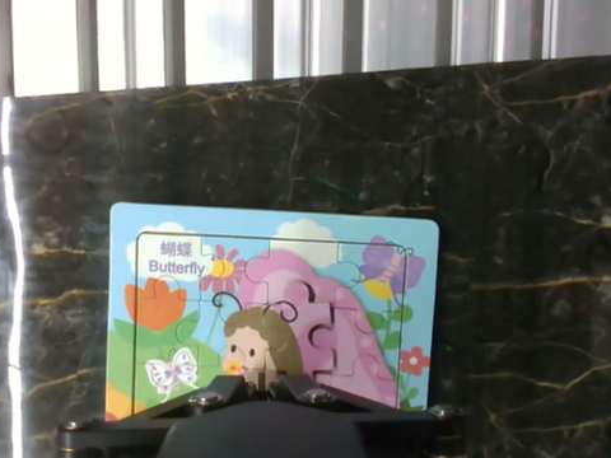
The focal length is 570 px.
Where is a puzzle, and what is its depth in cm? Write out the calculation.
Location: (261, 294)
Endpoints: (110, 310), (432, 319)
Size in pixels = √((432 − 110)² + (319 − 310)²) = 322 px
Actual size ≈ 14.7 cm
Distance = focal length × actual size / size in pixels = 570 × 14.7 / 322 = 26.0 cm
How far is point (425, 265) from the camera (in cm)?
25.5
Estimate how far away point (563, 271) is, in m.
0.26
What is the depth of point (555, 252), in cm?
25.4
